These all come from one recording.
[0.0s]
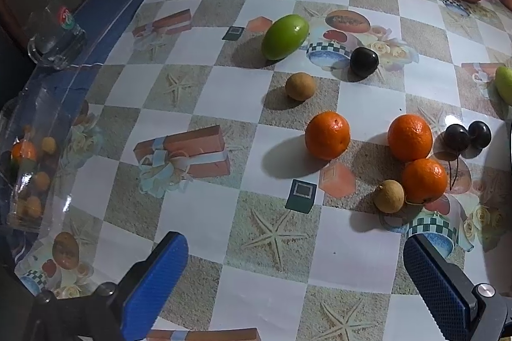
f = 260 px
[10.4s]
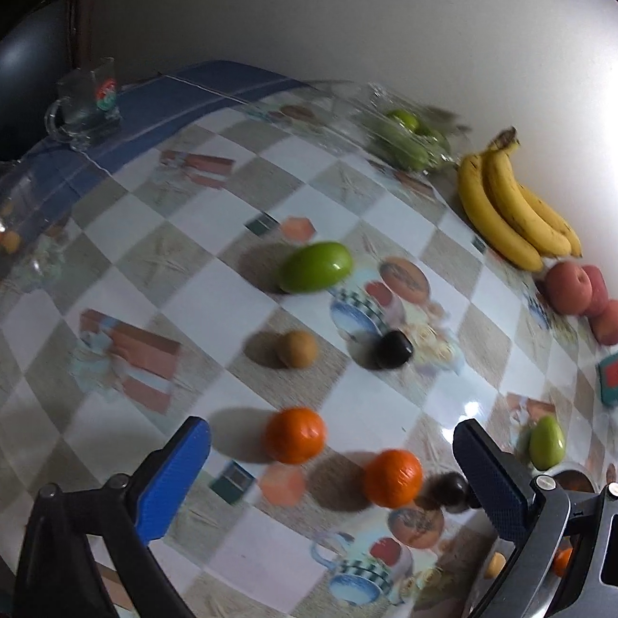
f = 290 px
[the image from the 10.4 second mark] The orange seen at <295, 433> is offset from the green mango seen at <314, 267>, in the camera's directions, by 0.008 metres left, 0.100 metres down and 0.048 metres back.
